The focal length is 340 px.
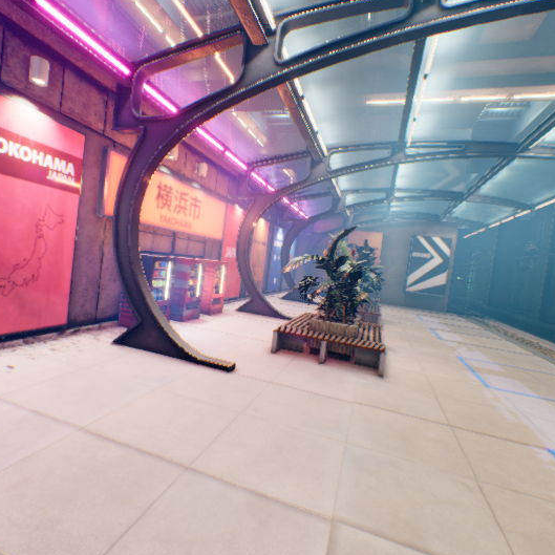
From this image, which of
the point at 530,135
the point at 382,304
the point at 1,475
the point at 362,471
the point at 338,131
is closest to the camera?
the point at 1,475

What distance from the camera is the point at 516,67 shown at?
55.7ft

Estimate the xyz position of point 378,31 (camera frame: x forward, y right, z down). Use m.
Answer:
(5.85, 1.71, -4.23)

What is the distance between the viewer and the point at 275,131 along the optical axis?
33226 mm

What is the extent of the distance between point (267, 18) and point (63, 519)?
7.52 metres

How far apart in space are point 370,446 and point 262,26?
7406 millimetres

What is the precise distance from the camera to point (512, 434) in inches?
223

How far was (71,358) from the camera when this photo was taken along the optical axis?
6136 mm

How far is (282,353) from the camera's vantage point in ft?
28.2

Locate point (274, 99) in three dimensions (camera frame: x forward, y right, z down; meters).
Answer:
(21.03, -0.27, -11.25)

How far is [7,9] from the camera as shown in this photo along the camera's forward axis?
5329mm

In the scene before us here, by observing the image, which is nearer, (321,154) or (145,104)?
(145,104)

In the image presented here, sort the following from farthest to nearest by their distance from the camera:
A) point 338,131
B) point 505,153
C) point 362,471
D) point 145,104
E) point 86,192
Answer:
point 338,131, point 505,153, point 145,104, point 86,192, point 362,471

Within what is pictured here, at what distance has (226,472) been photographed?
3.56 meters

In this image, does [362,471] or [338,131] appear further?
[338,131]

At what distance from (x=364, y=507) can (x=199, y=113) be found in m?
7.03

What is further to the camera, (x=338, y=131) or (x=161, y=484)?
(x=338, y=131)

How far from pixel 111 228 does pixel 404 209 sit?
947 inches

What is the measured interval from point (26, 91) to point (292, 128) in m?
29.8

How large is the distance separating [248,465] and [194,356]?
133 inches

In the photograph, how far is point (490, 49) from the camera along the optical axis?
16629 millimetres

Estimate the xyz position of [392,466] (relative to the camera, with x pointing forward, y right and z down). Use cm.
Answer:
(420, 138, 228)

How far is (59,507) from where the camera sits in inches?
108
